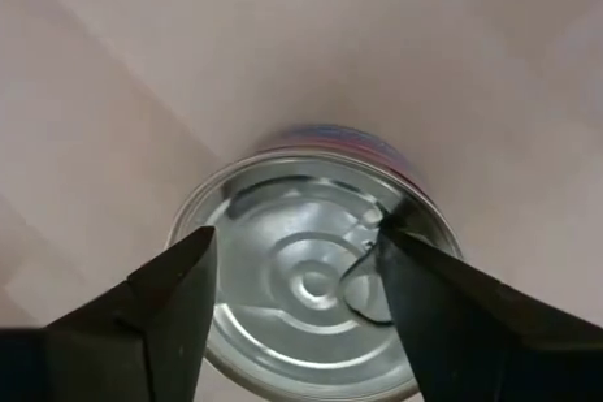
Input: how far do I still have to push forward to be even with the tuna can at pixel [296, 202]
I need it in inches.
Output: 0.3 inches
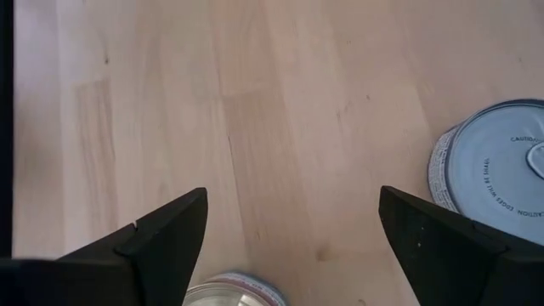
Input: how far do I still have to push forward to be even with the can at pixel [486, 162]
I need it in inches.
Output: 1.9 inches
